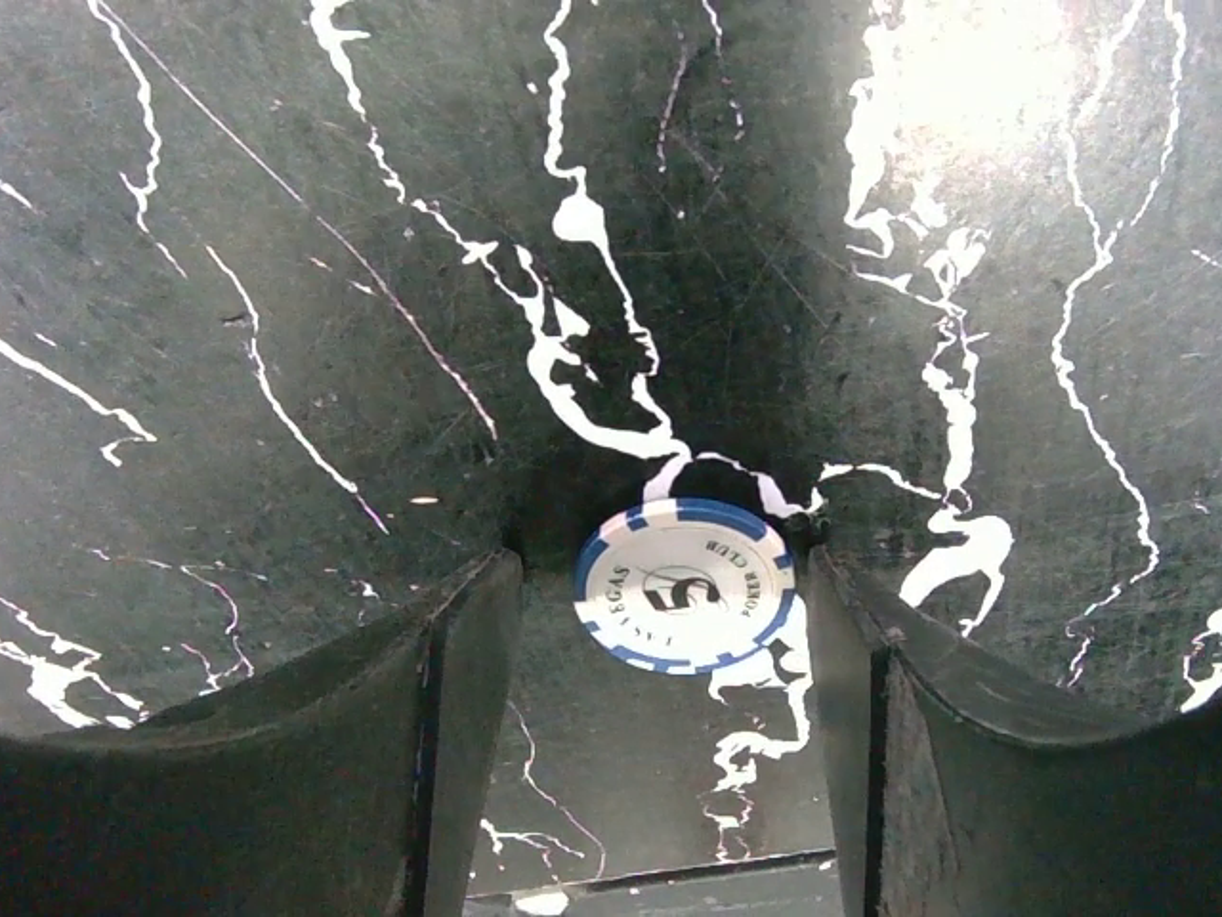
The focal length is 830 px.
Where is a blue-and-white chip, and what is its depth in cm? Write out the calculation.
Location: (686, 577)
Edges: (575, 586), (793, 586)
Size in the image = 793 − 575 = 218 px
Real size ≈ 4.0 cm
Depth = focal length × real size / size in the image = 830 × 4.0 / 218 = 15.2 cm
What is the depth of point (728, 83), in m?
0.10
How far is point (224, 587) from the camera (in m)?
0.15
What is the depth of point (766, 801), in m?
0.20
